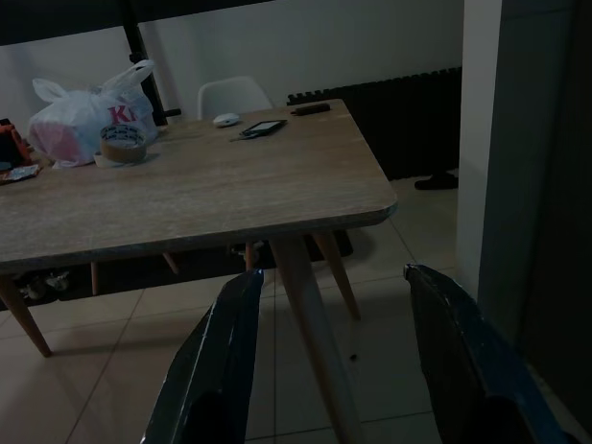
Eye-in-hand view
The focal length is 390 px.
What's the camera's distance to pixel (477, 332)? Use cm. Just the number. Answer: 7.7
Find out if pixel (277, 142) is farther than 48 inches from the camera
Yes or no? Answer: no
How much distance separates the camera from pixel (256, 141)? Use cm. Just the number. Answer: 71.3
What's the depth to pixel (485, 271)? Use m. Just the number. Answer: 0.963
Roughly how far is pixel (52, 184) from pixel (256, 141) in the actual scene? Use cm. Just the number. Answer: 35.2
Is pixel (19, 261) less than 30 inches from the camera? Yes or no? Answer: yes
